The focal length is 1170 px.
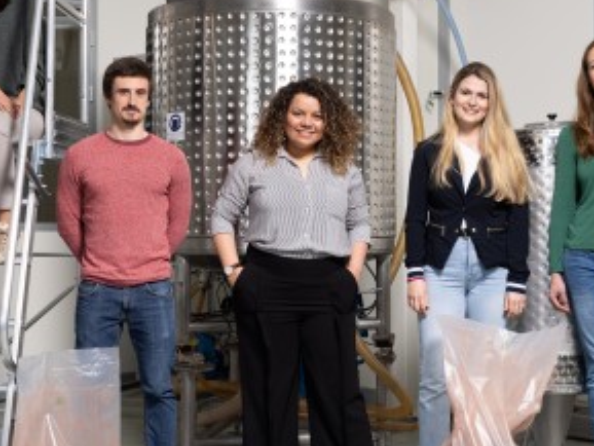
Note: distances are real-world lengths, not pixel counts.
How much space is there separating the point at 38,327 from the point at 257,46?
2.47m

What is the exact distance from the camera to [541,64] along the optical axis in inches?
198

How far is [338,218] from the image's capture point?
3.46 meters

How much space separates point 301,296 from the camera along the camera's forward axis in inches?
134

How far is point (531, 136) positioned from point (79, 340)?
5.70 feet

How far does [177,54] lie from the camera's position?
4124 millimetres

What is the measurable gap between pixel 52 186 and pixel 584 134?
325 cm

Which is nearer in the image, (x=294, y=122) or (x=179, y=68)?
(x=294, y=122)

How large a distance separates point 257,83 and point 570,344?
139 centimetres

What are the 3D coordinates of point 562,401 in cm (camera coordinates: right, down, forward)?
(92, 62, 405)

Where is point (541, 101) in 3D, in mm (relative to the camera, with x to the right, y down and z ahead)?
(1058, -525, 5027)

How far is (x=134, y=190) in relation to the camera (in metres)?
3.42

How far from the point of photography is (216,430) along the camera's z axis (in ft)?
15.3

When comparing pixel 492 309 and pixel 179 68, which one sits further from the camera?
pixel 179 68

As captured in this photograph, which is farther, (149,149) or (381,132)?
(381,132)

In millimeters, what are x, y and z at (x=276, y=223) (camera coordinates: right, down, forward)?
(-60, 0, 3413)

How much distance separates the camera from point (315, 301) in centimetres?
342

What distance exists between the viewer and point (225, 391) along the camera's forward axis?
4.82m

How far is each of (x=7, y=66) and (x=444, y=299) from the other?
1.62 meters

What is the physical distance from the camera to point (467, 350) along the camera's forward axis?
3.16 metres

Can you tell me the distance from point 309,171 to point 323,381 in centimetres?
62
